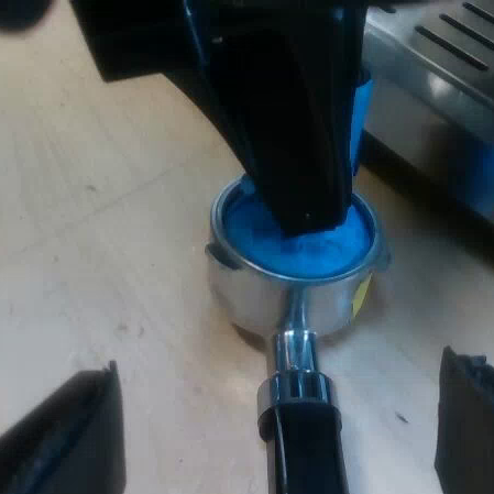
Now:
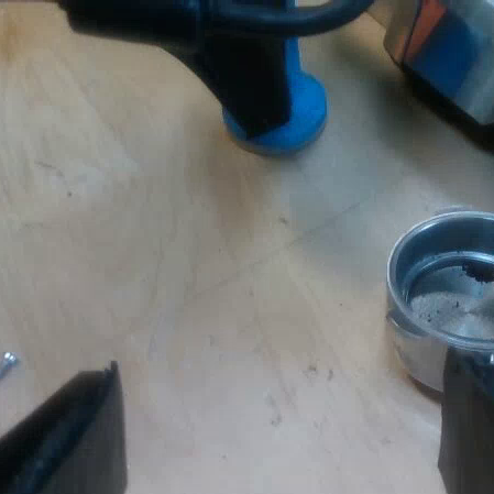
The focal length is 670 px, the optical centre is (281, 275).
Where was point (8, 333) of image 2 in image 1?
out of view
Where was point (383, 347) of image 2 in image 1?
[196, 302]
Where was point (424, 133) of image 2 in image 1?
hidden
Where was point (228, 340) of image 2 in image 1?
[30, 306]
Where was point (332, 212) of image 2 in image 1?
[144, 179]
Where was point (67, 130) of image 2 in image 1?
out of view
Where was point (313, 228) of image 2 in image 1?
[123, 194]
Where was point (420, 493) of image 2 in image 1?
[233, 436]
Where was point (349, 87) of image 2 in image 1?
hidden
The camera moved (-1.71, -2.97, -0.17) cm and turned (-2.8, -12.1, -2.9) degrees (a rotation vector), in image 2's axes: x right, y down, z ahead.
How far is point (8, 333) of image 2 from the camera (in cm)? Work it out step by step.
Same point in image 1: out of view, so can't triangulate
Estimated depth: about 27.1 cm
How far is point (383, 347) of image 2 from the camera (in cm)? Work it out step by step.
Same point in image 1: (196, 302)
Lens distortion: small
With the camera's turn undone = (196, 302) rotated by (2.8, 12.1, 2.9) degrees = (338, 268)
Parallax in y = 268 - 347 = -79 px
Pixels from centre = 268 - 275 = -7 px
Depth = (focal length * move down - pixels from centre * move ahead) / parallax = (670 * (-2.97) - (-7) * (-0.17)) / (-79) = (-1989.9 - 1.19) / (-79) = -1991.09 / (-79) = 25.2 cm
